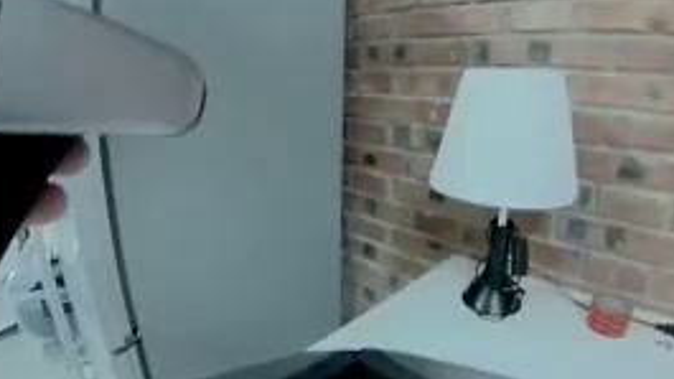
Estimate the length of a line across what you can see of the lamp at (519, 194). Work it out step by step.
Actual span ≈ 17.7 cm
Edge pixels: (443, 194), (576, 194)
Span in the image = 576 - 443 = 133 px
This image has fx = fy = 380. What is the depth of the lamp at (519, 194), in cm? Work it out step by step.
Distance from the camera = focal length × actual span / span in the image = 380 × 17.7 / 133 = 50.6 cm
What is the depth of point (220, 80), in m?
0.602
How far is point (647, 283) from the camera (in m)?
0.529
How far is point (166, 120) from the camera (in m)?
0.098
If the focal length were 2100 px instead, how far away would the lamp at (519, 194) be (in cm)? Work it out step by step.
Distance from the camera = focal length × actual span / span in the image = 2100 × 17.7 / 133 = 279.5 cm
